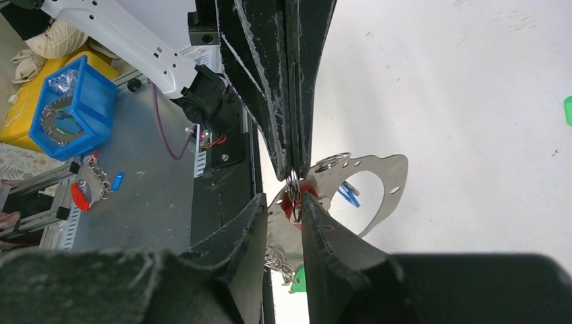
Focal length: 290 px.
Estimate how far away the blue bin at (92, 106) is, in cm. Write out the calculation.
Actual size ≈ 24.2 cm
Opposite edges: (39, 146), (107, 79)
Size in the image = √((107 - 39)² + (146 - 79)²) = 95 px
Distance from the camera = focal length × actual size / size in the image = 290 × 24.2 / 95 = 73.9 cm
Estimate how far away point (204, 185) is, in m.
0.57
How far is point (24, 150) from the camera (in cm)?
204.6
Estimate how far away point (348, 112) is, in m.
0.51
